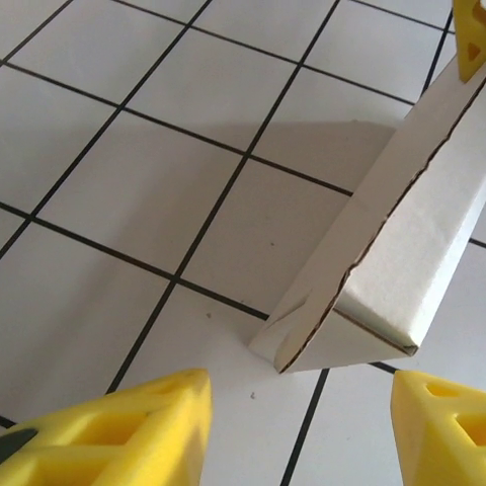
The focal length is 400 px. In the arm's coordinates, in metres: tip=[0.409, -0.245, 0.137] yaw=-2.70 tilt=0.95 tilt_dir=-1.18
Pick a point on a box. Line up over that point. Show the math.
Box: at (419, 233)
Spot straight below the gripper: (282, 426)
Offset right in the image ≈ 0.033 m
Offset up in the image ≈ 0.041 m
Image right, in the arm's axes = (cos(yaw), sin(yaw)) = (cos(-2.70), sin(-2.70)) = (-0.904, -0.427)
Image up, in the arm's axes = (-sin(yaw), cos(yaw)) = (0.427, -0.904)
Move = offset right × image right + offset up × image up = 0.033 × (-0.904, -0.427) + 0.041 × (0.427, -0.904) = (-0.012, -0.051) m
Goal = tip + move = (0.409, -0.245) + (-0.012, -0.051) = (0.397, -0.296) m
Distance to move = √((-0.012)² + (-0.051)²) = 0.052 m
Lined up before the move (within 0.02 m)? 0.052 ≥ 0.02, so no
